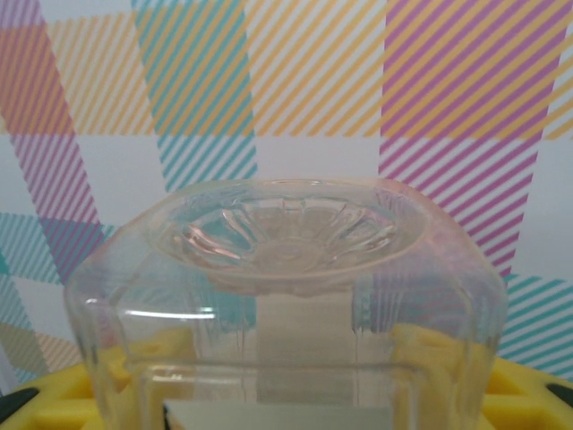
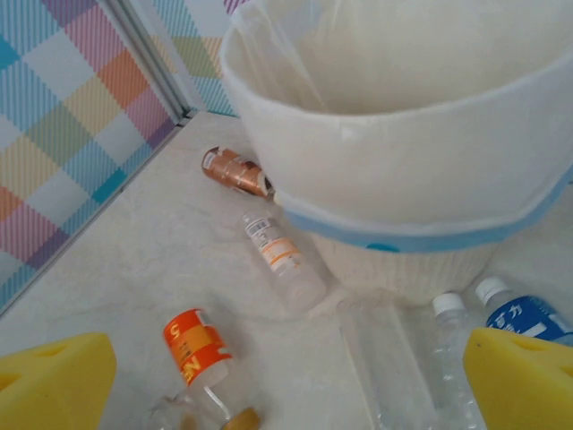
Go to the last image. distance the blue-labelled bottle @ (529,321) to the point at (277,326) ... 26.7 centimeters
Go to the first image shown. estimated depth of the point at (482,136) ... 20.3 centimeters
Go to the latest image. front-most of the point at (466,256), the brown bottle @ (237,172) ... the point at (466,256)
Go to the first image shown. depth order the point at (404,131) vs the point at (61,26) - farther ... the point at (61,26)
